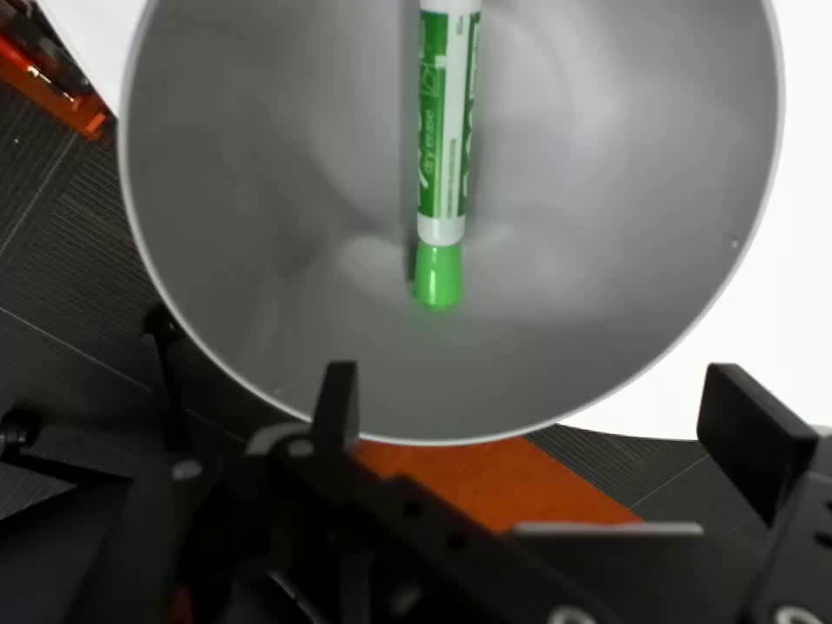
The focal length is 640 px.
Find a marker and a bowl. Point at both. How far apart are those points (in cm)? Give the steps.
Marker: pixel (447, 146), depth: about 20.4 cm
Bowl: pixel (238, 217), depth: about 20.5 cm
Gap across the image: about 7.1 cm
Depth gap = 20.5 - 20.4 = 0.1 cm
Straight-line distance = sqrt(gap across the image^2 + depth gap^2) = sqrt(7.1^2 + 0.1^2) = 7.1 cm
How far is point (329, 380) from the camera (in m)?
0.14
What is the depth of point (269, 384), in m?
0.20
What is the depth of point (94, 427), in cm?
126.6
